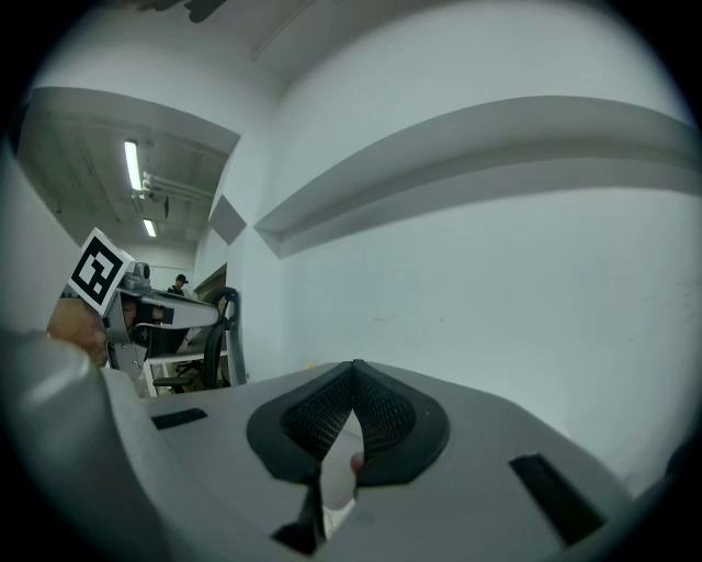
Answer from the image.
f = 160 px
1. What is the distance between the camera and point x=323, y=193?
54.4 centimetres.
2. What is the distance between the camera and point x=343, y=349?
54.7 centimetres.
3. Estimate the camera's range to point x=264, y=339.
73.0 centimetres.
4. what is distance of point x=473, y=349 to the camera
32.4 centimetres.
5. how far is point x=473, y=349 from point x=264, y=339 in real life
82.9 centimetres.
